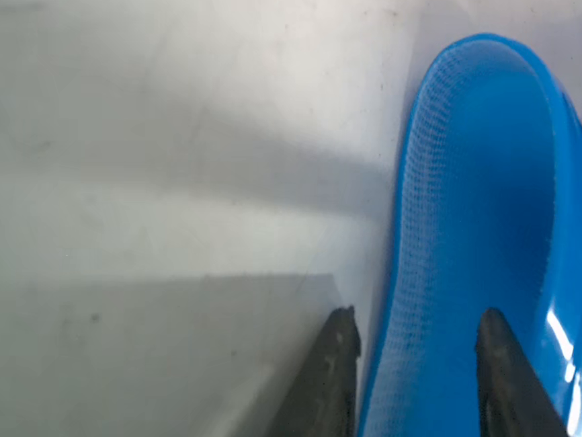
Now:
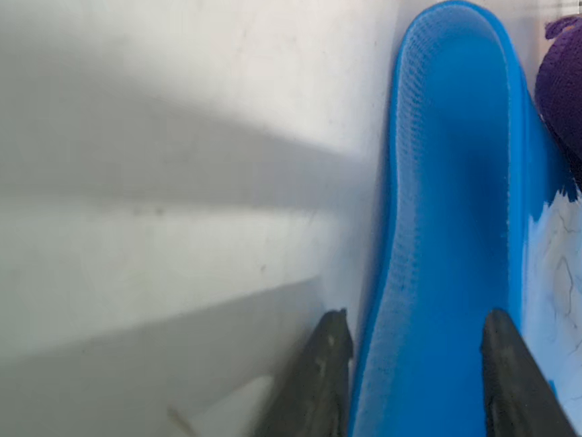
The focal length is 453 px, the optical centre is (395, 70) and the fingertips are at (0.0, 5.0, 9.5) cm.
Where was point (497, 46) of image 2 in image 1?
[536, 83]
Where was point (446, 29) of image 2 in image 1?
[474, 66]
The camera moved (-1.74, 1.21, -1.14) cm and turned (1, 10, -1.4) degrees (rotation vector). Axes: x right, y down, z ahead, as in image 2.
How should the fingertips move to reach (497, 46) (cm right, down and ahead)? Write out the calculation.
Same point in image 1: (536, 83)
Lens distortion: small
Without the rotation = (536, 83) rotated by (-1, -10, 1.4) degrees = (453, 93)
Parallax in y = 93 - 46 = 47 px
Pixels from centre = 93 - 70 = 23 px
Depth = (focal length * move down - pixels from centre * move ahead) / parallax = (453 * 1.21 - 23 * (-1.14)) / 47 = (548.13 - (-26.22)) / 47 = 574.35 / 47 = 12.2 cm
Right of the camera = (x - centre x) * depth / focal length = (497 - 395) * 12.2 / 453 = 2.7 cm
Down from the camera = (y - centre y) * depth / focal length = (46 - 70) * 12.2 / 453 = -0.6 cm
From the fingertips = (right, down, depth) - fingertips = (2.7, -0.6, 12.2) - (0.0, 5.0, 9.5) = (2.7, -5.6, 2.7) cm
Is that point where the fingertips would close? no
